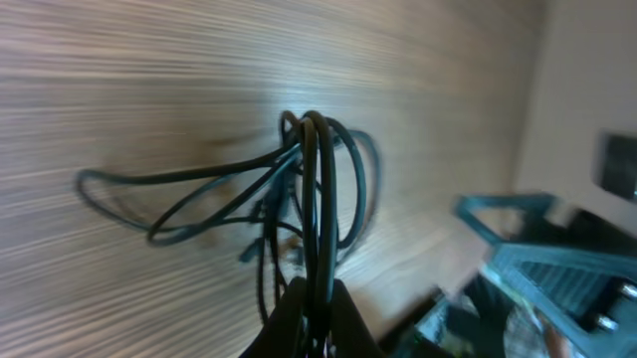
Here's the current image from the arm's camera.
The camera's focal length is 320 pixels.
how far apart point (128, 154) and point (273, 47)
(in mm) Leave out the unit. 122
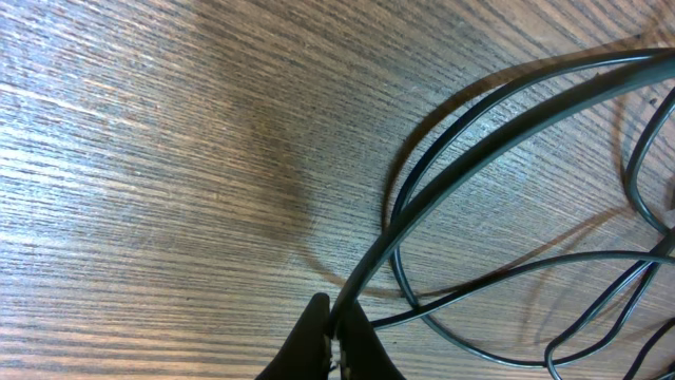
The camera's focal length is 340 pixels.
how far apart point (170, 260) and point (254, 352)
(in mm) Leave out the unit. 53
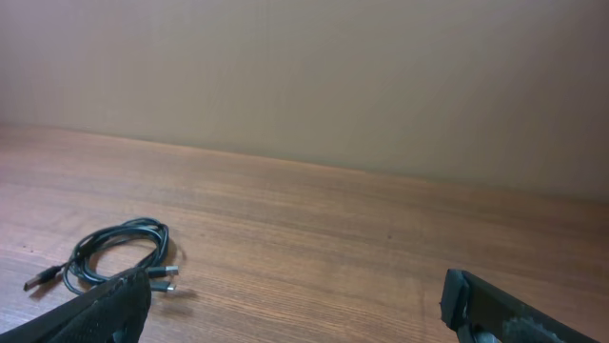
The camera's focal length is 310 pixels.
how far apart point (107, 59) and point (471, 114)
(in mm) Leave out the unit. 743
